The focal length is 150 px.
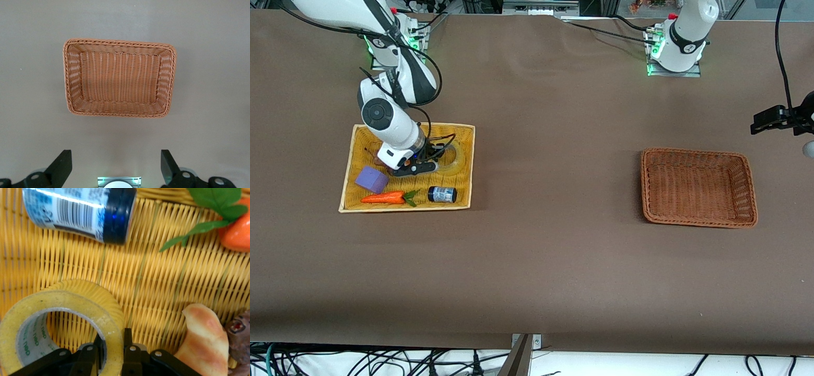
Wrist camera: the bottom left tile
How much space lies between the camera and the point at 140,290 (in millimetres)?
171

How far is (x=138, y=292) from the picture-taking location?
173 millimetres

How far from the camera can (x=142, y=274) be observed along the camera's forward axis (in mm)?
171

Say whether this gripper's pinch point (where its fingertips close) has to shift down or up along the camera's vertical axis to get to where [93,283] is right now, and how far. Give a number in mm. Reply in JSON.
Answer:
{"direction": "up", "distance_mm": 59}

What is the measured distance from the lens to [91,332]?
188 millimetres

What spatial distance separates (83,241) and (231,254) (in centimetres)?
15.6

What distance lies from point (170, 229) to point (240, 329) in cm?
11.9

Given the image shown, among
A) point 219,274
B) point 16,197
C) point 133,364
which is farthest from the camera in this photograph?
point 219,274

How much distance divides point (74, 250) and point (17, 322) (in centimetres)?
8.7

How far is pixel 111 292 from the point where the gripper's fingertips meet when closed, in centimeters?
5.0

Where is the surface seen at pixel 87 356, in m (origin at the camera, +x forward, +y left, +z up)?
(0.108, 0.028, -0.053)

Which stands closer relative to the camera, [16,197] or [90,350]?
[90,350]

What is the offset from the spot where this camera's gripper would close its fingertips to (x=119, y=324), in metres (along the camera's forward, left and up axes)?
(-0.030, -0.005, 0.023)

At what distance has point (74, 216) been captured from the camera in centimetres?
11.2

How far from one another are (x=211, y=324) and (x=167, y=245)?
3.49 inches

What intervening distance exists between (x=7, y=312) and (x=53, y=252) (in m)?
0.076

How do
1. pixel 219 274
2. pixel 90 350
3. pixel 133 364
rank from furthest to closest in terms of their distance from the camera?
pixel 219 274 → pixel 90 350 → pixel 133 364

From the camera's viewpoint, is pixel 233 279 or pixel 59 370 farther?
pixel 233 279

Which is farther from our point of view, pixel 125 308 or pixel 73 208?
pixel 125 308

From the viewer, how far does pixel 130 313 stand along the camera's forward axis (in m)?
0.180

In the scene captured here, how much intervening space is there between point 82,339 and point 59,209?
15.0cm

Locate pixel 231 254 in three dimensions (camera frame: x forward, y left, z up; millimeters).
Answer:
(154, -109, 29)

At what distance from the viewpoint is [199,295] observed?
17.0 centimetres

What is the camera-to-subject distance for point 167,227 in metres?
0.155

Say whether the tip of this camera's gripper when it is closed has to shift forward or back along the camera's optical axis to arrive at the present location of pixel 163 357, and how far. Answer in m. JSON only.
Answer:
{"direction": "back", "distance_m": 0.059}

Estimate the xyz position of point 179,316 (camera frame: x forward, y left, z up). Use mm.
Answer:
(175, -62, -39)

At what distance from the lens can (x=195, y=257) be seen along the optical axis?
0.158m
